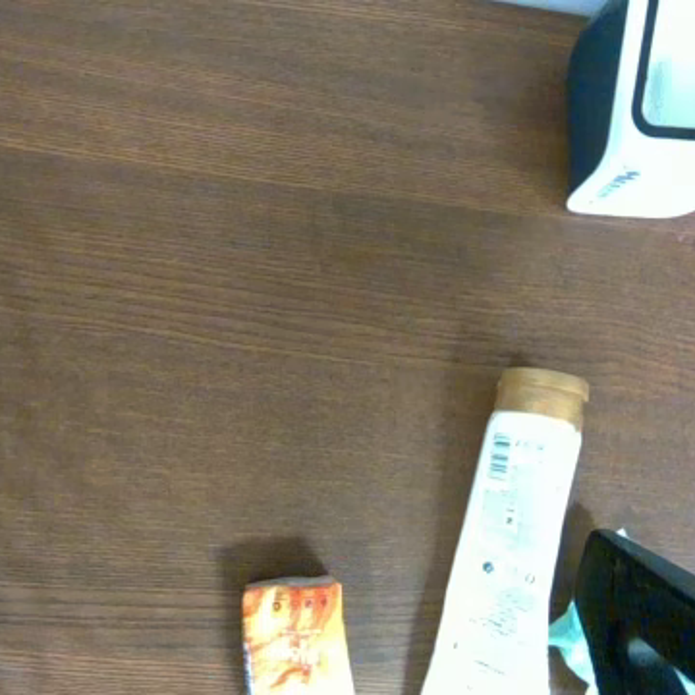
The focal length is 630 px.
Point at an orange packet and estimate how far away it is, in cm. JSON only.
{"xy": [298, 665], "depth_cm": 32.6}
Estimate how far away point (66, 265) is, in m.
0.369
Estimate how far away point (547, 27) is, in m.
0.423
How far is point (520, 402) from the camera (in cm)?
34.8
